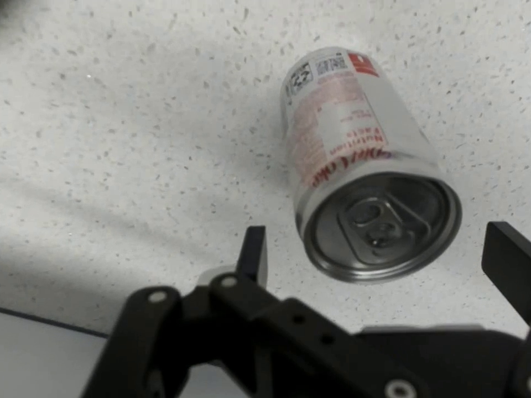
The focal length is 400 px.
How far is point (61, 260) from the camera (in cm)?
27.0
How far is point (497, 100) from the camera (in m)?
0.23
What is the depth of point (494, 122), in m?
0.24
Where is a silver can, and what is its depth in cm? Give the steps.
Pixel: (375, 198)
Opposite edges: (293, 196), (422, 132)
Apparent span = √((422 - 293)² + (196 - 132)²) = 144 px
Actual span ≈ 5.0 cm
Depth = focal length · actual span / apparent span = 400 · 5.0 / 144 = 13.9 cm
